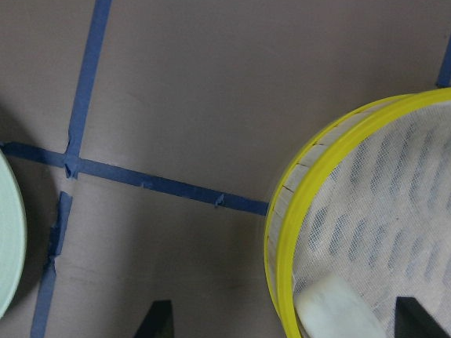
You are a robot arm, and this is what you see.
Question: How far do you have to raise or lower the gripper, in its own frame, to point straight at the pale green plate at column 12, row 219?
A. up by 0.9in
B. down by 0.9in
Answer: A. up by 0.9in

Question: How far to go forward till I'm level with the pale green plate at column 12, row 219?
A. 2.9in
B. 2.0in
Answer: A. 2.9in

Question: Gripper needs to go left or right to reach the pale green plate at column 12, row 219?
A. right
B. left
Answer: B. left

